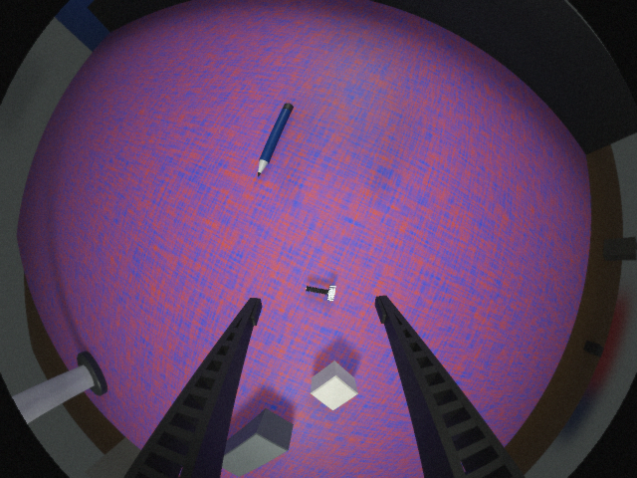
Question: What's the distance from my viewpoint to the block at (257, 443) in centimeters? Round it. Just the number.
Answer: 14

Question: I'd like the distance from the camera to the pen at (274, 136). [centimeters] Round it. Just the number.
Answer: 19

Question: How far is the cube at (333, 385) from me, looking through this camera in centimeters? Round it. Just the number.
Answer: 15

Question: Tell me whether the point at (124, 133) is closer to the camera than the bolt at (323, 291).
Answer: No

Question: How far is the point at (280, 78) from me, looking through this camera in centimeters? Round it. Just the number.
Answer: 21

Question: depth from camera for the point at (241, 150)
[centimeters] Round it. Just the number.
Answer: 20

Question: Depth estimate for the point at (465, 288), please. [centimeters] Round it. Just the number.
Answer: 18

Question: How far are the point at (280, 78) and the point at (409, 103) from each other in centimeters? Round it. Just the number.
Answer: 16

